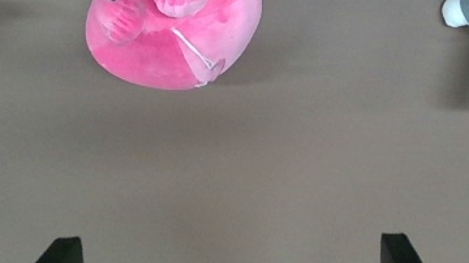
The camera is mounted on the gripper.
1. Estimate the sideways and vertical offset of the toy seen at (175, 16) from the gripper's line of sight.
You'd go 2.6 inches to the left and 2.6 inches up.
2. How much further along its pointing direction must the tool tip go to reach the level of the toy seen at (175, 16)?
Roughly 11.5 inches ahead of the tips.
